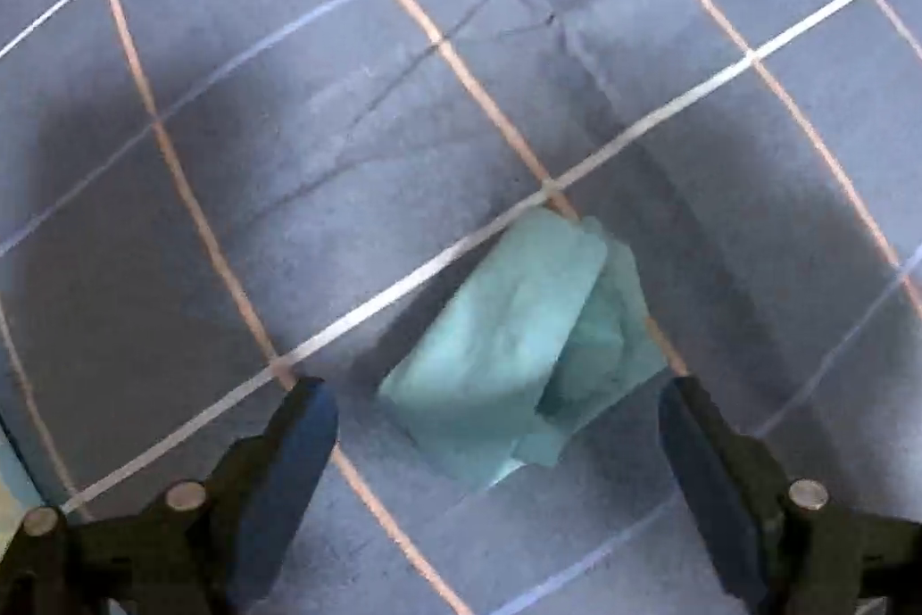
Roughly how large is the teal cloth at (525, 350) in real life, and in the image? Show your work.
Real size ~ 7.2 cm
Edges: (419, 445), (633, 255)
Size in pixels = sqrt((633 - 419)**2 + (445 - 255)**2) = 286 px
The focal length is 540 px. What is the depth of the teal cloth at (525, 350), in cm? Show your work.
Distance = focal length * real size / size in pixels = 540 * 7.2 / 286 = 13.6 cm
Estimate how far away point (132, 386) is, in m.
0.13
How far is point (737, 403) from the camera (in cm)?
14.2
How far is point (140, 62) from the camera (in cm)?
15.4
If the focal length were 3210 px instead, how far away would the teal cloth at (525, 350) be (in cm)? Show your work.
Distance = focal length * real size / size in pixels = 3210 * 7.2 / 286 = 80.8 cm
